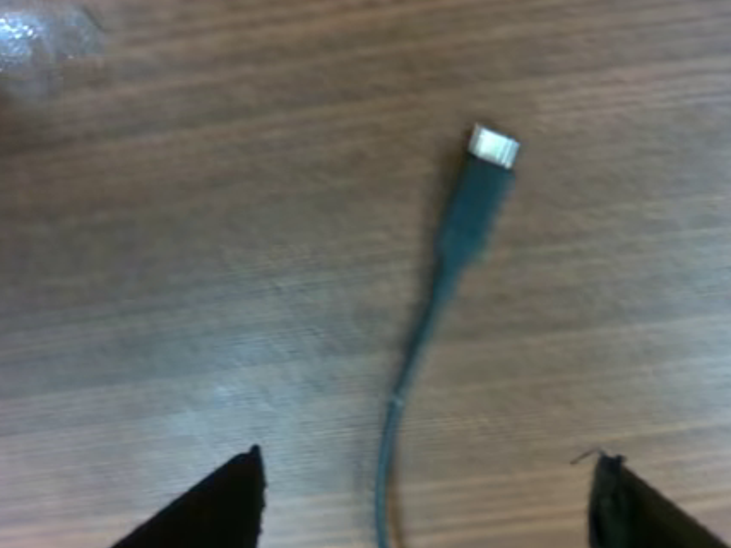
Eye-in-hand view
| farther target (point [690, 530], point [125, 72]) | Point [125, 72]. |
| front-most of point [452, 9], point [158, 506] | Point [452, 9]. |
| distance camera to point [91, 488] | 7 in. |
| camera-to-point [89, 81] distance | 5 in. |
